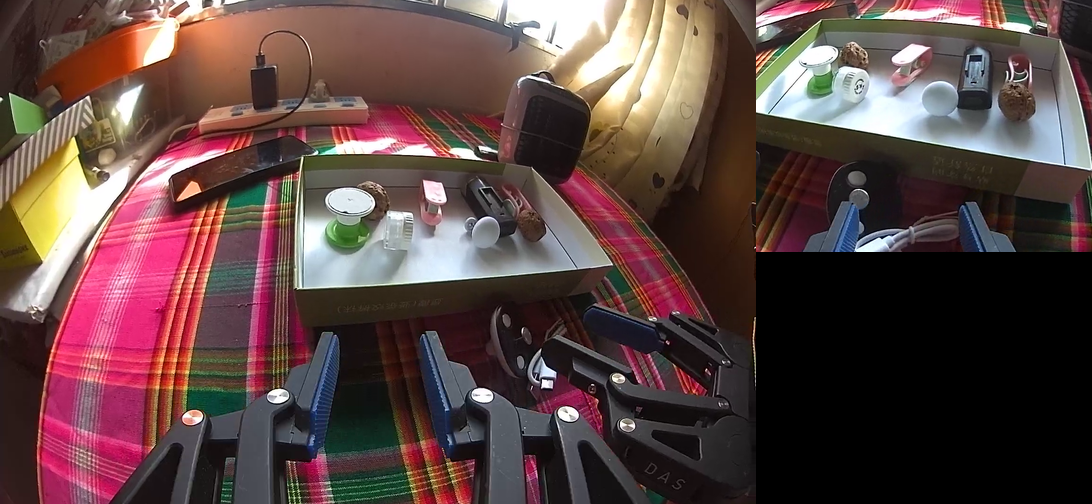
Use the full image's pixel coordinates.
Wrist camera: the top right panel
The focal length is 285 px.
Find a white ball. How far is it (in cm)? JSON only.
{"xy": [939, 99], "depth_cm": 19.8}
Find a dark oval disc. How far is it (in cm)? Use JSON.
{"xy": [869, 186], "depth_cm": 14.9}
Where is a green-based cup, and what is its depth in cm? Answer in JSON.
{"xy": [819, 73], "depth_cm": 22.8}
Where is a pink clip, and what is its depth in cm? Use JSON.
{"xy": [912, 64], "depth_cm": 23.6}
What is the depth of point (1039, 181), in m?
0.141
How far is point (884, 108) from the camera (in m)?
0.219
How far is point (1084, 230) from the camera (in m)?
0.138
